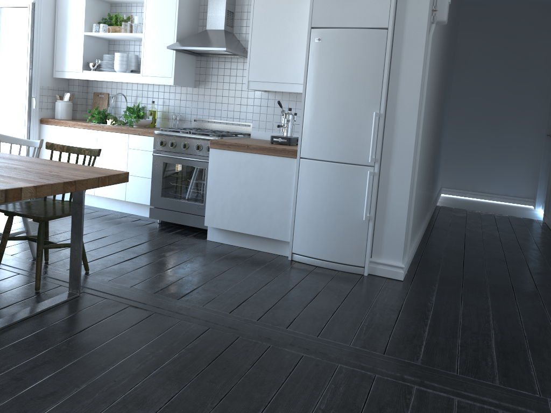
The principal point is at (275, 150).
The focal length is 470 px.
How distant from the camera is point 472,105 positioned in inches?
302

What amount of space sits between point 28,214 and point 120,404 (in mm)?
1408

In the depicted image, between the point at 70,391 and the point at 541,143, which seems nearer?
the point at 70,391

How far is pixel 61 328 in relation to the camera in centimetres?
235

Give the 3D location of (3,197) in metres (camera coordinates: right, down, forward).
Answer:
(-1.22, 0.21, 2.12)

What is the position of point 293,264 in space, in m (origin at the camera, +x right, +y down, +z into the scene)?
(0.14, 0.88, 3.63)

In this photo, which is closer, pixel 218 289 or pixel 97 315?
pixel 97 315

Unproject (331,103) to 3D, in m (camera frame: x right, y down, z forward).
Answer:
(0.42, -0.35, 3.53)

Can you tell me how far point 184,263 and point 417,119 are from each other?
6.51 ft

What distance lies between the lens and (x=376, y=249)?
3.55 metres

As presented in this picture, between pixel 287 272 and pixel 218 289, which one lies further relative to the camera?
pixel 287 272

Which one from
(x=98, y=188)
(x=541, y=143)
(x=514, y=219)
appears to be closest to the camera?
(x=98, y=188)

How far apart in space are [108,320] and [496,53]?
7097 mm

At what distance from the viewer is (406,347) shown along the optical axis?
96.4 inches

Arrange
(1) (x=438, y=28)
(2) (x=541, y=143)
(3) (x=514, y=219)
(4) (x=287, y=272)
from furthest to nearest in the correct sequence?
1. (2) (x=541, y=143)
2. (3) (x=514, y=219)
3. (1) (x=438, y=28)
4. (4) (x=287, y=272)

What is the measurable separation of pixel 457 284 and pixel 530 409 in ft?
5.00

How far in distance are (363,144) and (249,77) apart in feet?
4.15

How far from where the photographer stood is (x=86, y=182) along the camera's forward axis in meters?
2.58

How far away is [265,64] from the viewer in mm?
4089

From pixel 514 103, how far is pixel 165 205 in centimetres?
579

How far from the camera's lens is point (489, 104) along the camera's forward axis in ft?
24.9

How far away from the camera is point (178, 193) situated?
434 centimetres

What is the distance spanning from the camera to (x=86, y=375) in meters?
1.98
